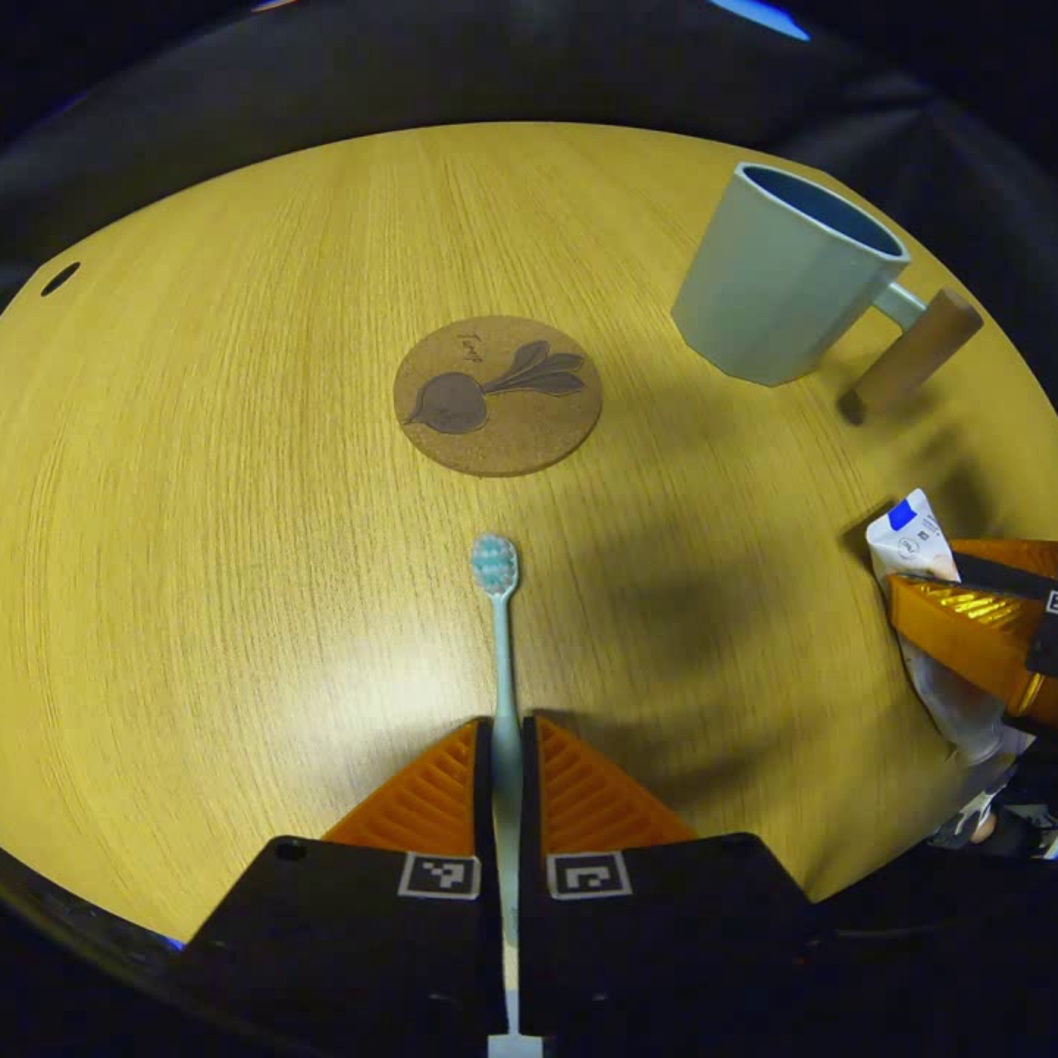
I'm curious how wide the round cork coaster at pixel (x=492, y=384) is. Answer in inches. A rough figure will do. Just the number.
3

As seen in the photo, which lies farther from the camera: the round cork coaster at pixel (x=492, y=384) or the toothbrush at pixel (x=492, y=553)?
round cork coaster

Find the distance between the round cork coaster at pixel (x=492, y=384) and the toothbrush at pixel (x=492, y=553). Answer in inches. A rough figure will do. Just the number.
3

